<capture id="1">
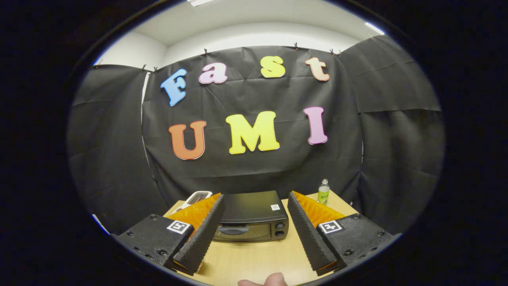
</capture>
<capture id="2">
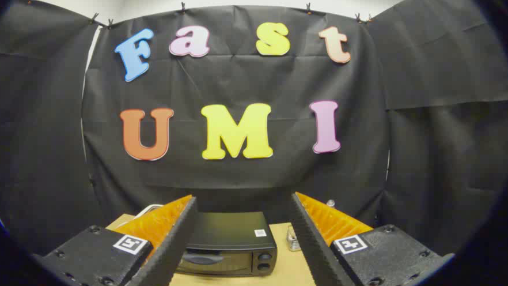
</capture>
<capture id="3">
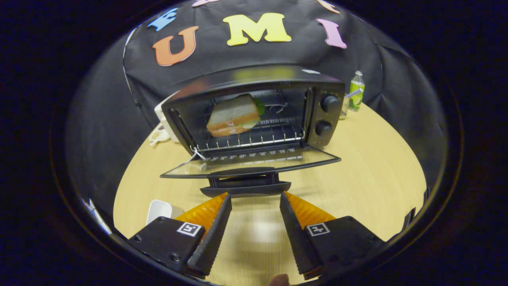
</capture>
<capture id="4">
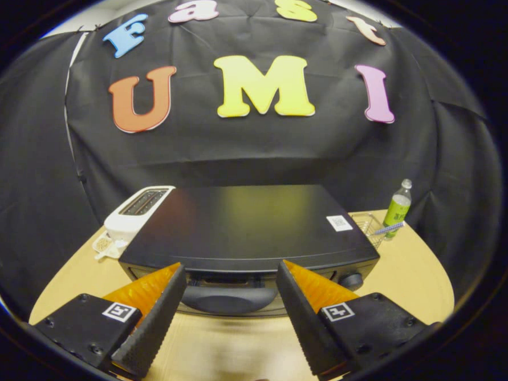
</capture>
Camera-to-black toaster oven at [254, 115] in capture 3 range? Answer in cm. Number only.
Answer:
26.5
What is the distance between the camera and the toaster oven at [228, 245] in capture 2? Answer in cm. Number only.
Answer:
43.3
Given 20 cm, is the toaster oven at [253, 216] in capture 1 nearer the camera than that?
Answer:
No.
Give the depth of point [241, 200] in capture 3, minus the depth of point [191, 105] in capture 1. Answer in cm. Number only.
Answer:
-65.6
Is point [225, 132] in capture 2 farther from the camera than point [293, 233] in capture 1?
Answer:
Yes.
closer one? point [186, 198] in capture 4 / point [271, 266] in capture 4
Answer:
point [271, 266] in capture 4
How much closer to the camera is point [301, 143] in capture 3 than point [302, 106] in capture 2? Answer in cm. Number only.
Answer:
67.2
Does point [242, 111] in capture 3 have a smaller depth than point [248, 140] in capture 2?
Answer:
Yes.
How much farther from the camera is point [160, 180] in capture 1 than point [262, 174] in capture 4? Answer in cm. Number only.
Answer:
17.3
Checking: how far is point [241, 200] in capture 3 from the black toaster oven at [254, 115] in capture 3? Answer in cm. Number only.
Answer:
19.6
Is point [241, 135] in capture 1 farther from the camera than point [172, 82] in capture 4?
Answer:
Yes.
